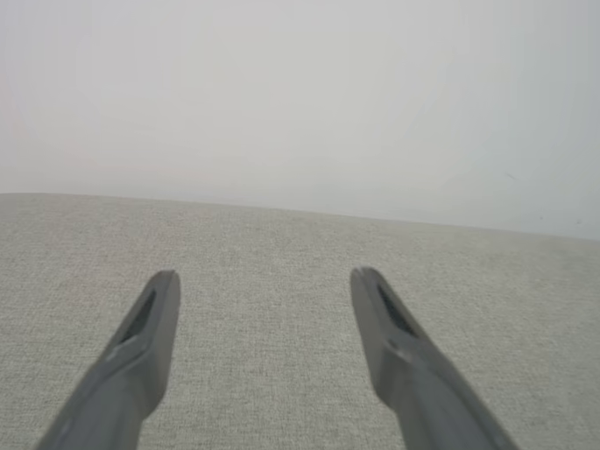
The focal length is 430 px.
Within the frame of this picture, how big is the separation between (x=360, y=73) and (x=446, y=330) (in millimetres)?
399

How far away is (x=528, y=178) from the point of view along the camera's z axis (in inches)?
28.36

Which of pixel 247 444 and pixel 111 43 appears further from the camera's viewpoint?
pixel 111 43

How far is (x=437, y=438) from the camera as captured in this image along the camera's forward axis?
0.067m

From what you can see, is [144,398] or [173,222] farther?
[173,222]

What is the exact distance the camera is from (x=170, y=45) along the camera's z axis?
0.551m

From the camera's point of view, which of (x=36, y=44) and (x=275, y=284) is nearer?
(x=275, y=284)

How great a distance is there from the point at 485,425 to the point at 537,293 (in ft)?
1.206

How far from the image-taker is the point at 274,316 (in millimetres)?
314

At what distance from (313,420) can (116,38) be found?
51.7cm

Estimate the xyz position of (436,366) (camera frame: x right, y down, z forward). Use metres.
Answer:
(0.023, 0.024, 0.076)

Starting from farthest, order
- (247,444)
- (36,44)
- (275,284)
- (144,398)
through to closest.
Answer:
1. (36,44)
2. (275,284)
3. (247,444)
4. (144,398)

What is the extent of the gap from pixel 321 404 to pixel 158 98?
0.476 metres

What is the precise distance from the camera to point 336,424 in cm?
24.6

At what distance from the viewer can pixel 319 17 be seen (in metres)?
0.560

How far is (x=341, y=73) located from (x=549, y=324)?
403mm

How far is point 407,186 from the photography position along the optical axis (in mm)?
698

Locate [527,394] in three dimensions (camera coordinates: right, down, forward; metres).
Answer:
(0.143, 0.107, 0.284)

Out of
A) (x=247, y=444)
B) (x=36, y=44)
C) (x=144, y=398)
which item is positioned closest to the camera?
(x=144, y=398)

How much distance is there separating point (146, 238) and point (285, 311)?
0.158 m

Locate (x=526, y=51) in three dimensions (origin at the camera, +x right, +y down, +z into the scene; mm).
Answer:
(316, -244, 621)

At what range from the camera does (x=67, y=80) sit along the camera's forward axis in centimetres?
55.3

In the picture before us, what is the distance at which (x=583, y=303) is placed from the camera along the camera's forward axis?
38.6 centimetres
